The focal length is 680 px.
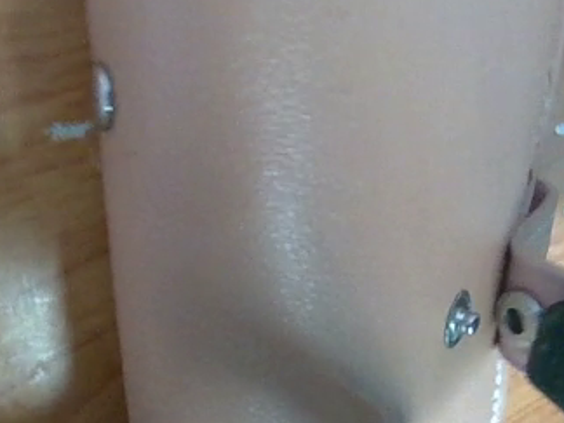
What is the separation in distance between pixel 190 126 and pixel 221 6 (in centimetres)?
1.1

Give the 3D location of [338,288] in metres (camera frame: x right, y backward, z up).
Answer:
(0.007, -0.080, -0.009)

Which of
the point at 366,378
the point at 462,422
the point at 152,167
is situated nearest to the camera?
the point at 152,167

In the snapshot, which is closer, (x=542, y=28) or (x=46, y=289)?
(x=46, y=289)

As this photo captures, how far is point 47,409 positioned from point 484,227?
0.219 feet

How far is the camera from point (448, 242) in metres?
0.096

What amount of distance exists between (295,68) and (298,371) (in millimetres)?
35

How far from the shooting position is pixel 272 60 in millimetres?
68

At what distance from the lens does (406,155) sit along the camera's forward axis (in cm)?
8.4

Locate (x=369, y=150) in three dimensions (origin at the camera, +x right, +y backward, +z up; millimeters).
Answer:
(10, -79, 7)

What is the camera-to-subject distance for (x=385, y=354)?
0.295ft

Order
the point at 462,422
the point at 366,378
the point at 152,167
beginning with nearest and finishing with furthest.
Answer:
the point at 152,167
the point at 366,378
the point at 462,422

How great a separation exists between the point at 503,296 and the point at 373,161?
1.79 inches

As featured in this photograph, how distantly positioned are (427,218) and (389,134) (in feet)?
0.050

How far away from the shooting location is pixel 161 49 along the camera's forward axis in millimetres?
64

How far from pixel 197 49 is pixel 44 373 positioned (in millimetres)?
44

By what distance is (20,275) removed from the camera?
0.250 feet

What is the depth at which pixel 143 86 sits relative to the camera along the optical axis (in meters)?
0.065

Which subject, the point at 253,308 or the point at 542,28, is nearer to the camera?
the point at 253,308

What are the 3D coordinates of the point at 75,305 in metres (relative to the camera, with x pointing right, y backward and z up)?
(-0.025, -0.082, -0.011)

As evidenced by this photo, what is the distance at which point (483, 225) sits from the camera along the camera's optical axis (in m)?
0.102

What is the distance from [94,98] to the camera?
76mm
